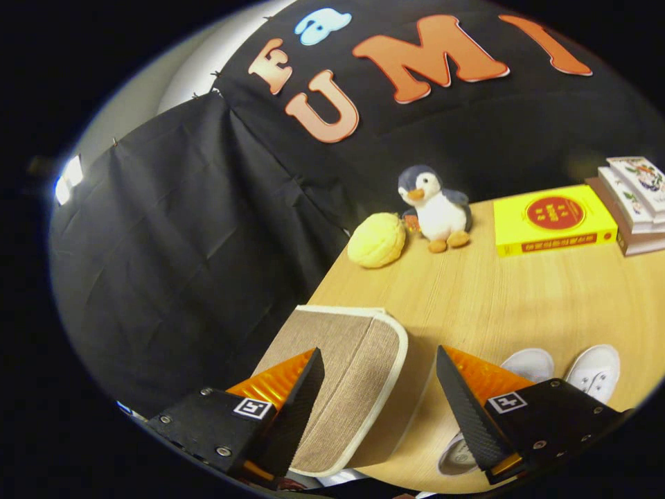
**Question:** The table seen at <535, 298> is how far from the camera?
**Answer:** 9.7 inches

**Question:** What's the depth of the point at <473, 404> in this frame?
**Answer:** 2.4 inches

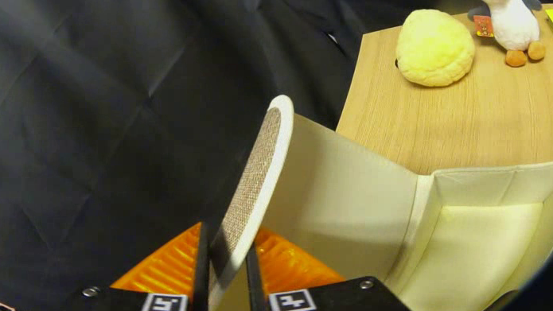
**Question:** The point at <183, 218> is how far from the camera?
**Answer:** 30.4 inches

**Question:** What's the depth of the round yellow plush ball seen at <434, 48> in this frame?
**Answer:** 14.1 inches

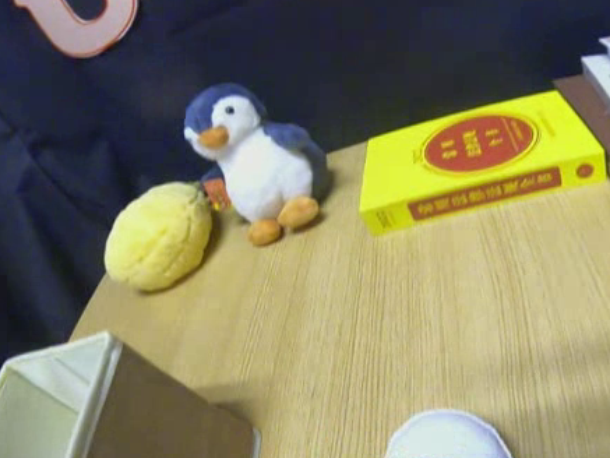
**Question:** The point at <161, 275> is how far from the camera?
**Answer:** 24.1 inches

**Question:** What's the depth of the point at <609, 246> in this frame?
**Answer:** 13.0 inches

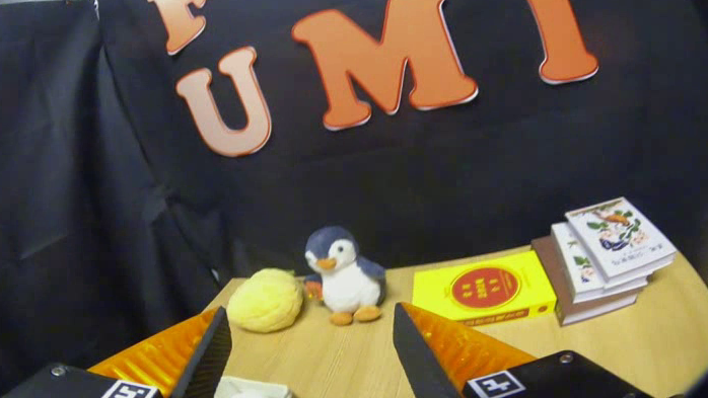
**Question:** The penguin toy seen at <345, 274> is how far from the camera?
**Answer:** 24.8 inches

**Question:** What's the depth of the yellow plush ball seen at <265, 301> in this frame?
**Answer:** 24.5 inches

